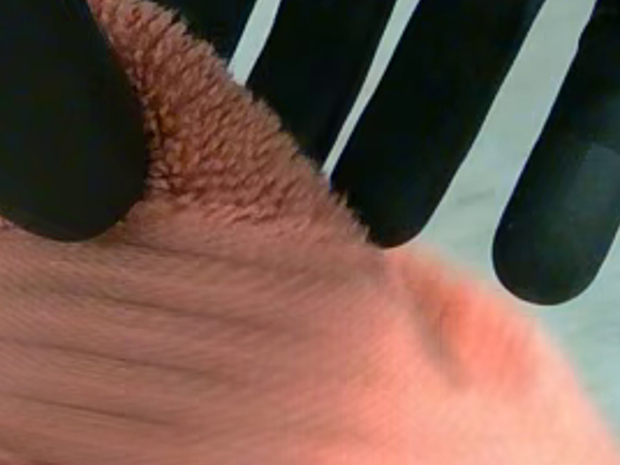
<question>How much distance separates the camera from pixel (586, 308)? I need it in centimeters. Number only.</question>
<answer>55.4</answer>
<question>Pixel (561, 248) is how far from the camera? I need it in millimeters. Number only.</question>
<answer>123</answer>
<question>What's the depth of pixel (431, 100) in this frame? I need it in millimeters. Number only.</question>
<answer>135</answer>
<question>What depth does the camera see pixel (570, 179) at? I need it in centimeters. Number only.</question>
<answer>12.3</answer>
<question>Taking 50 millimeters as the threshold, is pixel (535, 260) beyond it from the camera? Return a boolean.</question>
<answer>True</answer>
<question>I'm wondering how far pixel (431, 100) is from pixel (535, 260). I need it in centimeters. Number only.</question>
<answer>2.8</answer>
